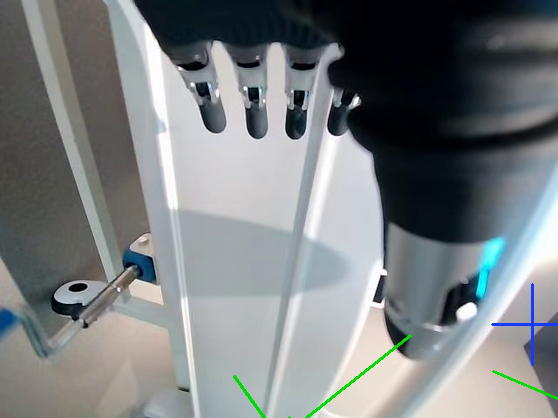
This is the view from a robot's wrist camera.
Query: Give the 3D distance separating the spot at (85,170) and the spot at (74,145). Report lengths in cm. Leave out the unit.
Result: 4.4
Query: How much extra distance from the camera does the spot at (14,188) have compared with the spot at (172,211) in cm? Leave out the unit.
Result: 22.4
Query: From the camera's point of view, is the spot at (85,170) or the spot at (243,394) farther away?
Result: spot at (85,170)
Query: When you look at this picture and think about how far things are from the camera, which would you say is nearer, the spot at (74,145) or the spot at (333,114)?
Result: spot at (333,114)
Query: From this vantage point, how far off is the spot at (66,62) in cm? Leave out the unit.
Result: 42.6
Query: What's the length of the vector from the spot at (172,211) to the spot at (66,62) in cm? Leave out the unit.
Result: 36.4
